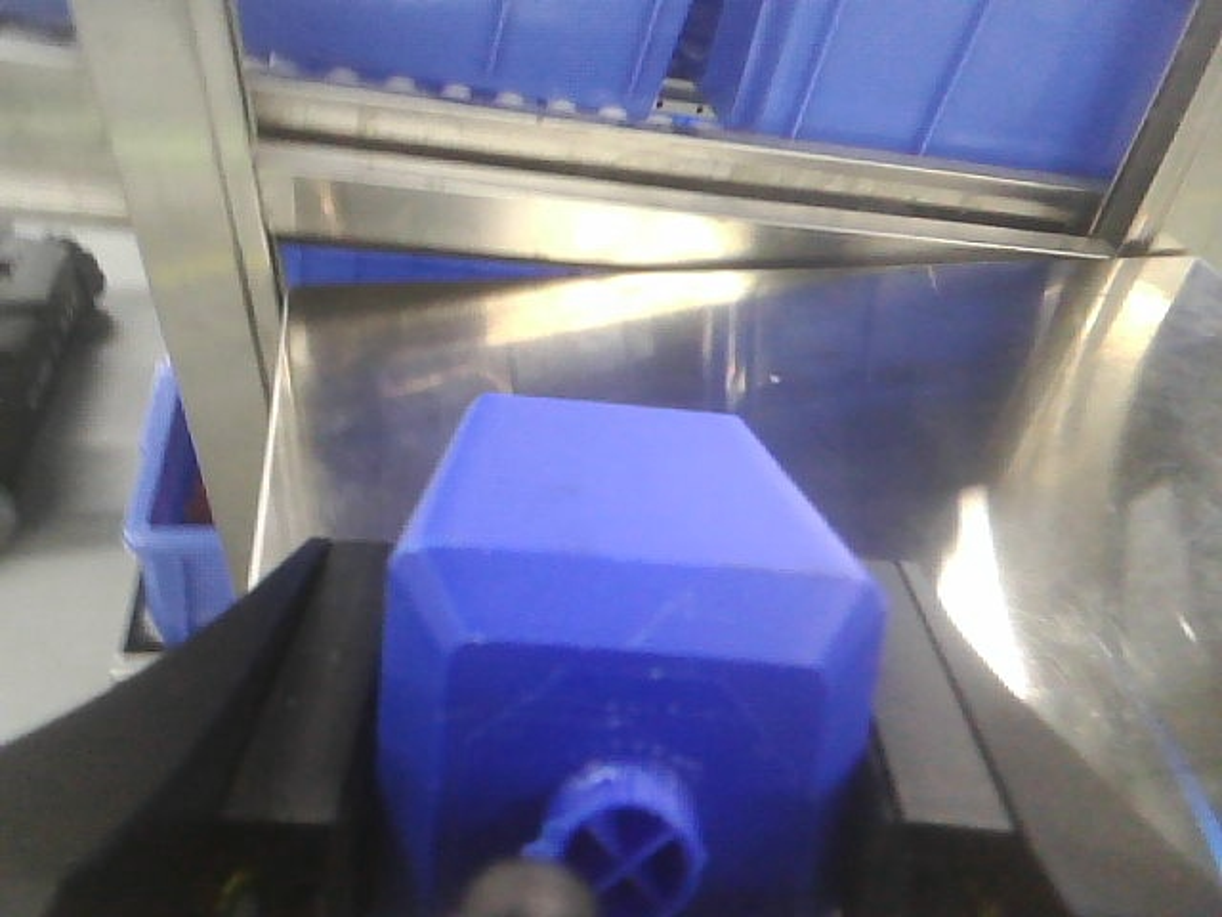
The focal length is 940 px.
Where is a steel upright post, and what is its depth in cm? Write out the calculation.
Position in the image: (180, 287)
Edges: (153, 297), (277, 266)
Apparent span = √((277 - 153)² + (297 - 266)²) = 128 px
Actual span ≈ 6.6 cm
Distance from the camera = focal length × actual span / apparent span = 940 × 6.6 / 128 = 48.5 cm
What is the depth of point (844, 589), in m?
0.077
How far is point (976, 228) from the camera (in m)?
0.638
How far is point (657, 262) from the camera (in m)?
0.575
